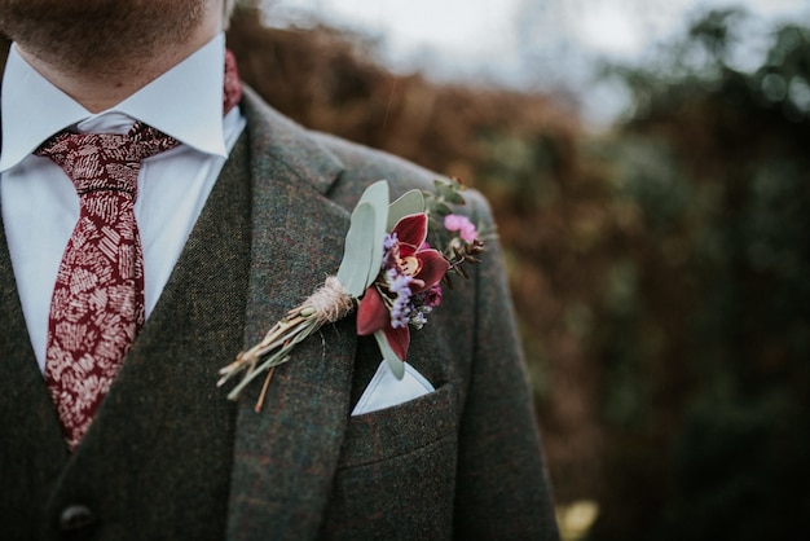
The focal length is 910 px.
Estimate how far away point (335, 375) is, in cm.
52.7
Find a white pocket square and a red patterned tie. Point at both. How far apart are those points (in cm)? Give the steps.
White pocket square: pixel (391, 388), depth ≈ 54.8 cm
Red patterned tie: pixel (101, 265), depth ≈ 52.9 cm
Difference in the image plane ≈ 18.4 cm
Depth difference = 54.8 − 52.9 = 1.9 cm
Total distance = √(difference in the image plane² + depth difference²) = √(18.4² + 1.9²) = 18.5 cm
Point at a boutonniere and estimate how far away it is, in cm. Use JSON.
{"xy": [378, 278], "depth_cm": 52.2}
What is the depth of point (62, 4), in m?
0.524
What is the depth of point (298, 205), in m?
0.571
